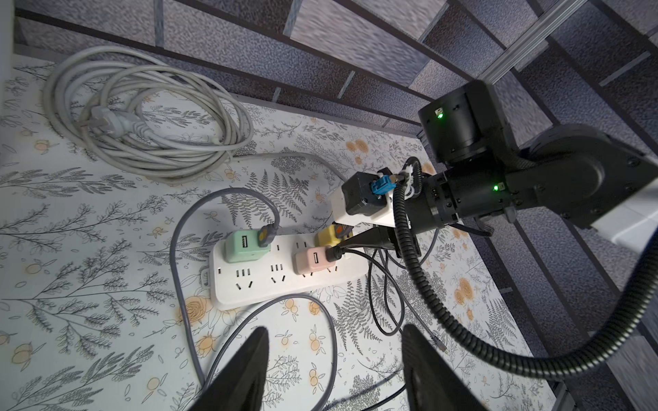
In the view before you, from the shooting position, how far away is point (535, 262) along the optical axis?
59.0 cm

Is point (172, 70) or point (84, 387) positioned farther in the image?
point (172, 70)

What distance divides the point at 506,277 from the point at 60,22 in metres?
1.01

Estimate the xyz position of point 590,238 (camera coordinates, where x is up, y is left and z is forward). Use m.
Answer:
(-0.069, -0.587, 0.509)

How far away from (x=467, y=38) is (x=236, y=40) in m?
0.52

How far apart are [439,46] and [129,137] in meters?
0.63

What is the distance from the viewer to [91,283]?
0.23m

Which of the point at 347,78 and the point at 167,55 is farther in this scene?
the point at 347,78

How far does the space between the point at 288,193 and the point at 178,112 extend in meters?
0.21

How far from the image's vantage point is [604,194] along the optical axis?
0.579ft

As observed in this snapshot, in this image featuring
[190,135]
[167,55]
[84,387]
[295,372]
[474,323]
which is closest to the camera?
[84,387]

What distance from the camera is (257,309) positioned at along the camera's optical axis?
29.4 centimetres

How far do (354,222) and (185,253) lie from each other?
8.31 inches

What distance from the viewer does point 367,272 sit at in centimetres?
39.8

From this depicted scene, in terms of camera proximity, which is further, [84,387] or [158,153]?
[158,153]

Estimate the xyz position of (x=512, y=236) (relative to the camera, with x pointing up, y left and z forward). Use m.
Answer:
(-0.079, -0.505, 0.629)

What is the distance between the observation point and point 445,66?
0.60 m

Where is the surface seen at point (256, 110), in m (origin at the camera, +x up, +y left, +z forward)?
(0.175, 0.141, 0.455)

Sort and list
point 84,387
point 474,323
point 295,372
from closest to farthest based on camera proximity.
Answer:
point 84,387, point 295,372, point 474,323

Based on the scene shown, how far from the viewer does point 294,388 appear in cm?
27.8

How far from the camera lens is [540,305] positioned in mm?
585

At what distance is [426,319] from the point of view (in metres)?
0.43

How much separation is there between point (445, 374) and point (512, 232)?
2.419 ft
